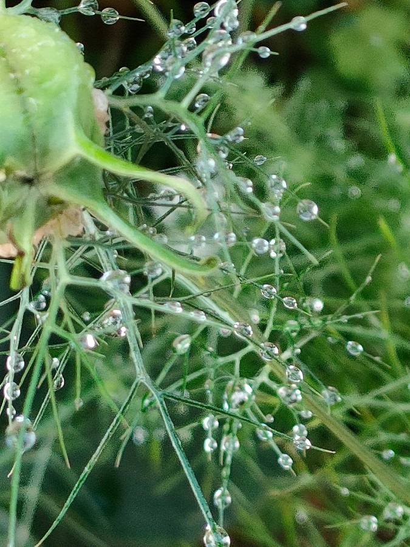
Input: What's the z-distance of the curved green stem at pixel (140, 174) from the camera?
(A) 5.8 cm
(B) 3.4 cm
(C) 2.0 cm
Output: (A) 5.8 cm
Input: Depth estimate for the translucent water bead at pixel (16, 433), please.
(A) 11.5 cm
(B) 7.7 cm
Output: (B) 7.7 cm
